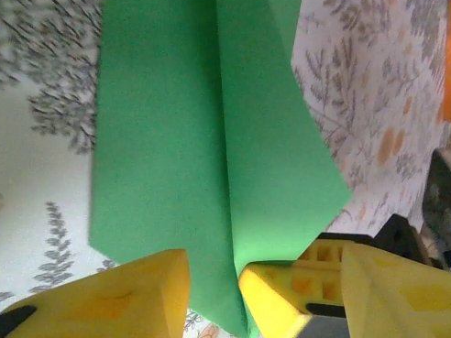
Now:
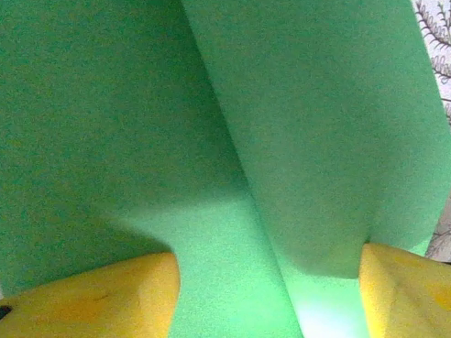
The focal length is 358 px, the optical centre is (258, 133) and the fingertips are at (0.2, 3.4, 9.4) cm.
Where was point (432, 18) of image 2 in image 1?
[312, 60]
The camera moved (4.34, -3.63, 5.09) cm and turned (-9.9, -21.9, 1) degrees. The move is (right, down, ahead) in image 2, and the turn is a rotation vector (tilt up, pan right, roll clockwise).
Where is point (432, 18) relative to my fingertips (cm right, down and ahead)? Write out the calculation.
Match in image 1: (312, 60)
Lens distortion: small
With the camera's turn undone = (312, 60) rotated by (9.9, 21.9, -1) degrees = (475, -28)
Parallax in y = -28 − 18 = -46 px
Pixels from centre = -28 − 133 = -161 px
Depth = (focal length × move down − pixels from centre × move ahead) / parallax = (358 × (-3.63) − (-161) × 5.09) / (-46) = (-1299.54 − (-819.49)) / (-46) = -480.05 / (-46) = 10.4 cm
Right of the camera = (x − centre x) × depth / focal length = (432 − 258) × 10.4 / 358 = 5.1 cm
Down from the camera = (y − centre y) × depth / focal length = (18 − 133) × 10.4 / 358 = -3.3 cm
Offset = (right, down, depth) − fingertips = (5.1, -3.3, 10.4) − (0.2, 3.4, 9.4) = (4.9, -6.7, 1.0) cm
Between the fingers? no
